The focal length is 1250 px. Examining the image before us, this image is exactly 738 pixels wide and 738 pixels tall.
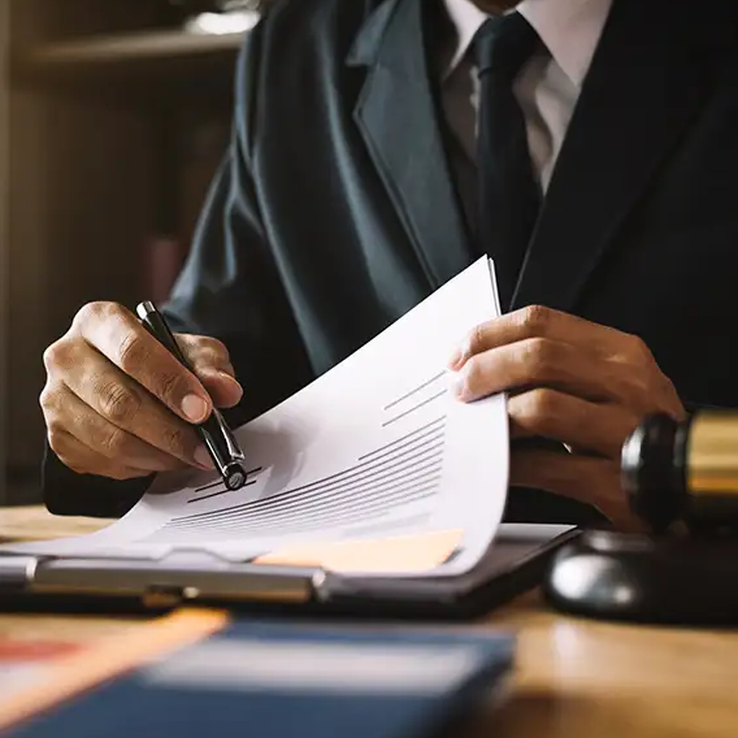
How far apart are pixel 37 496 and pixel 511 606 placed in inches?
66.5

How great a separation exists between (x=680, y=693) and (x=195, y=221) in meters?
1.92

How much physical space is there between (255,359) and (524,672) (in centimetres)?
91

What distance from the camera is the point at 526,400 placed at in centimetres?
79

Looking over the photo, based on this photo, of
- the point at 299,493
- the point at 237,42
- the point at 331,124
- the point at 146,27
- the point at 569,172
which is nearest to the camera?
the point at 299,493

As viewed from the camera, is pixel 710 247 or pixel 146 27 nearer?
pixel 710 247

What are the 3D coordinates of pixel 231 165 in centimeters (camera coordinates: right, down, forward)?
(-16, -24, 146)

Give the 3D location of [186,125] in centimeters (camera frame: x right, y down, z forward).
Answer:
(-33, -45, 229)

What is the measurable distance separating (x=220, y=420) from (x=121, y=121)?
154 cm

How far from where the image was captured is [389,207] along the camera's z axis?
1.30 metres

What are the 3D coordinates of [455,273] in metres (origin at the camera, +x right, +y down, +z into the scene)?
(0.08, -0.09, 1.22)

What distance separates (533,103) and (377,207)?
0.19 metres

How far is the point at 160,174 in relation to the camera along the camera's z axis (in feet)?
7.55

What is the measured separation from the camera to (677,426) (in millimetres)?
553

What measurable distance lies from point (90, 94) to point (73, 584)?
182 cm

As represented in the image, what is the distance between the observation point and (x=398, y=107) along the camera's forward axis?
1.30 m

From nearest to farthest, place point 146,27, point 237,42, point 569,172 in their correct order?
point 569,172
point 237,42
point 146,27

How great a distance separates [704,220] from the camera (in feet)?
3.87

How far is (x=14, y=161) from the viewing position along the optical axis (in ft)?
7.01

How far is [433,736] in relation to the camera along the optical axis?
1.01 ft

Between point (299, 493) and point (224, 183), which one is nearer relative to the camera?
point (299, 493)

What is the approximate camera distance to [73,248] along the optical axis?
2.21m
